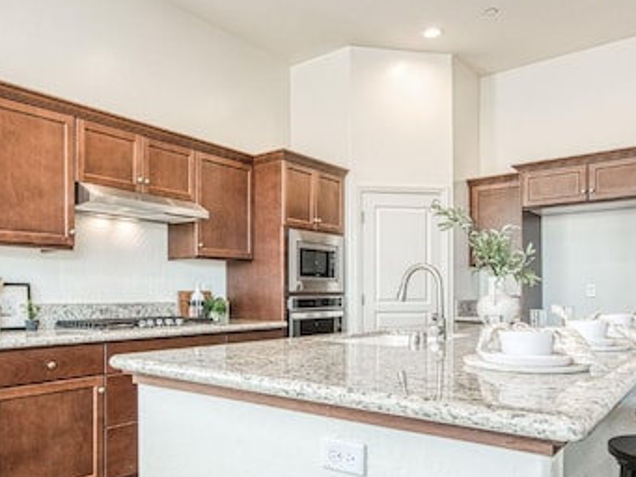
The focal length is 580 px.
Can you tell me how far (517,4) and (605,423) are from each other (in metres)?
3.16

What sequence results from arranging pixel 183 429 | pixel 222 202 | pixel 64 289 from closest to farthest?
pixel 183 429
pixel 64 289
pixel 222 202

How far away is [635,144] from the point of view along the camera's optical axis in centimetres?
515

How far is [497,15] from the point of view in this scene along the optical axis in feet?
15.9

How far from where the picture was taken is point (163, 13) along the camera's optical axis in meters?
4.38

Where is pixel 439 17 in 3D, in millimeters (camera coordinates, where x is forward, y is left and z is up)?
(4841, -939, 1723)

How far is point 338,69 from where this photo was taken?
5.36m

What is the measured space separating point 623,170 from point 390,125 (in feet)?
6.15

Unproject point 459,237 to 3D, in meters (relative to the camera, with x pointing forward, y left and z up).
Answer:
(5.53, -1.30, -0.01)

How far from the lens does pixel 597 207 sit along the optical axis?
5.12m

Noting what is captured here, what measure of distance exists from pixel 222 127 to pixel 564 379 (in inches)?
152

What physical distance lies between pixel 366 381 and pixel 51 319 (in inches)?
105

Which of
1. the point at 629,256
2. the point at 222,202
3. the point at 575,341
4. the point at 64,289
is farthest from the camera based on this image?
the point at 629,256

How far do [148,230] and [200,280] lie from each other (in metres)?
0.61

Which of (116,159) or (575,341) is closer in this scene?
(575,341)

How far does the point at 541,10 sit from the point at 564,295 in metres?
2.39

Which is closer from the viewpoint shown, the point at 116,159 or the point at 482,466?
the point at 482,466

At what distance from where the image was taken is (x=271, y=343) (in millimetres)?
2305

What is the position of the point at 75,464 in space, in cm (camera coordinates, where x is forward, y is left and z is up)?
(285, 125, -117)

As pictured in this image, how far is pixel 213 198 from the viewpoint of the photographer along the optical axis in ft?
13.8

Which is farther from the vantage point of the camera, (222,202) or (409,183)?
(409,183)

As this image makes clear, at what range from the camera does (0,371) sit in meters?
2.57

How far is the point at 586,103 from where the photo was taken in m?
5.44
